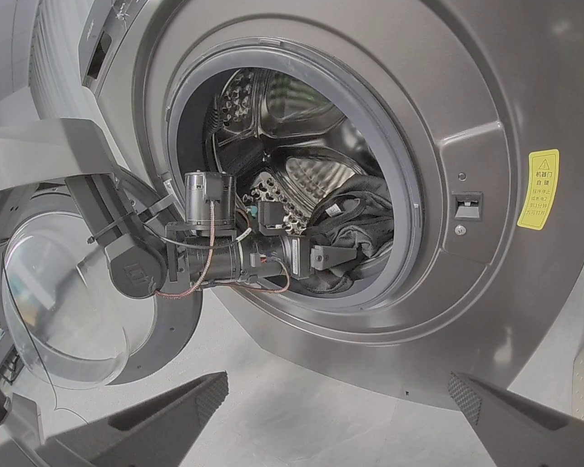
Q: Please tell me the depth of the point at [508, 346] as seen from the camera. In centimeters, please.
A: The camera is 16 cm from the point at [508, 346].
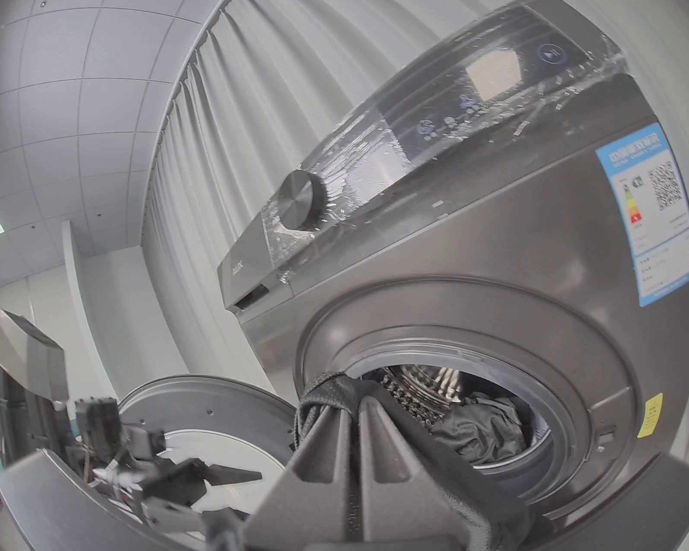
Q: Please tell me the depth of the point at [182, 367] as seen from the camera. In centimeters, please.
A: The camera is 307 cm from the point at [182, 367].
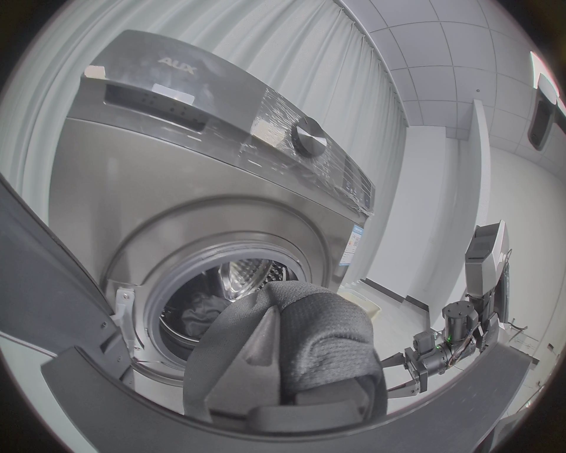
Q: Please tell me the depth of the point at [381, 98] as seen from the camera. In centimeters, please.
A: The camera is 125 cm from the point at [381, 98].
